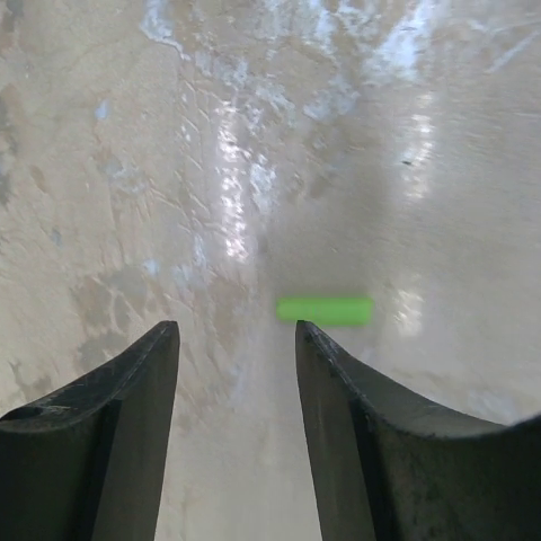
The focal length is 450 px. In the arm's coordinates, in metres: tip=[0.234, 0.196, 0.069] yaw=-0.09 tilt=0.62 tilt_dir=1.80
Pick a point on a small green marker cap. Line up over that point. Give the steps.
Small green marker cap: pixel (352, 310)
Where the gripper would land: (266, 278)
Offset right in the image: about 0.040 m
Offset up in the image: about -0.010 m
Image right, in the arm's axes = (cos(yaw), sin(yaw)) = (cos(-0.09), sin(-0.09)) = (0.996, -0.090)
Image up, in the arm's axes = (-sin(yaw), cos(yaw)) = (0.090, 0.996)
Move = offset right * image right + offset up * image up = 0.040 * (0.996, -0.090) + (-0.010) * (0.090, 0.996) = (0.039, -0.014) m
New position = tip + move = (0.234, 0.196) + (0.039, -0.014) = (0.273, 0.182) m
Length of the move = sqrt(0.039^2 + (-0.014)^2) = 0.041 m
Lined up before moving (within 0.02 m)? 0.041 >= 0.02, so no
